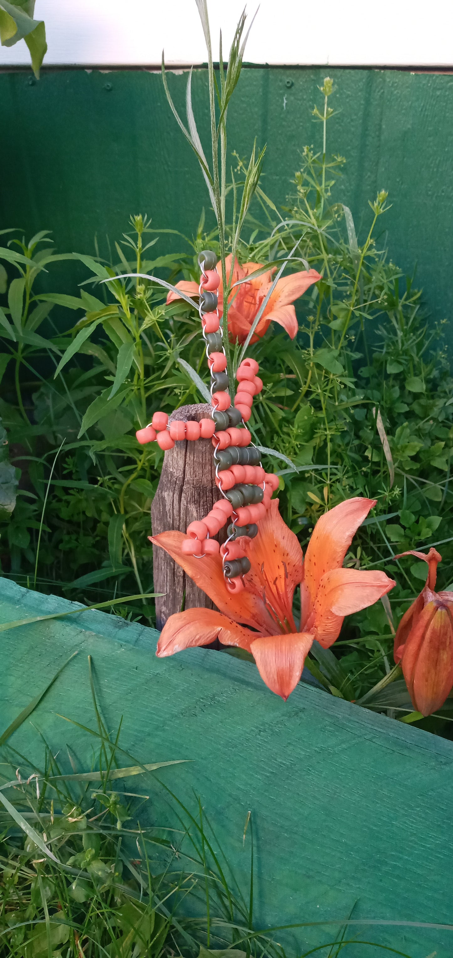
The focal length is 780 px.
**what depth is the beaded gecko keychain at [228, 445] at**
0.371 metres

